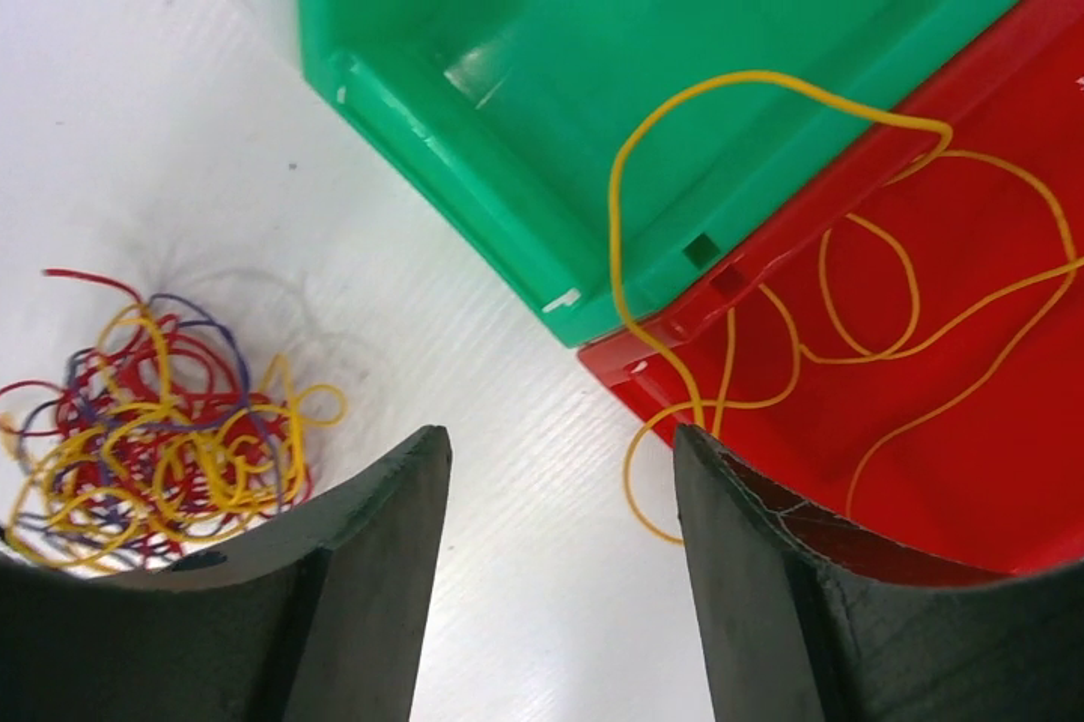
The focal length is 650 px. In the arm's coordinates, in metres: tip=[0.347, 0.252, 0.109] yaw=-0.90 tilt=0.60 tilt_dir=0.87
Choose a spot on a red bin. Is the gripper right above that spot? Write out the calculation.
Red bin: at (1066, 452)
Spot straight below the gripper: (584, 359)
Offset right in the image ≈ 0.138 m
Offset up in the image ≈ -0.016 m
Image right, in the arm's axes = (cos(yaw), sin(yaw)) = (cos(-0.90), sin(-0.90)) = (0.622, -0.783)
Image up, in the arm's axes = (-sin(yaw), cos(yaw)) = (0.783, 0.622)
Move = offset right × image right + offset up × image up = 0.138 × (0.622, -0.783) + (-0.016) × (0.783, 0.622) = (0.073, -0.118) m
Target = tip + move = (0.347, 0.252) + (0.073, -0.118) = (0.420, 0.134) m
Length of the move = √(0.073² + (-0.118)²) = 0.139 m
Lined up (within 0.02 m)? 0.139 ≥ 0.02, so no
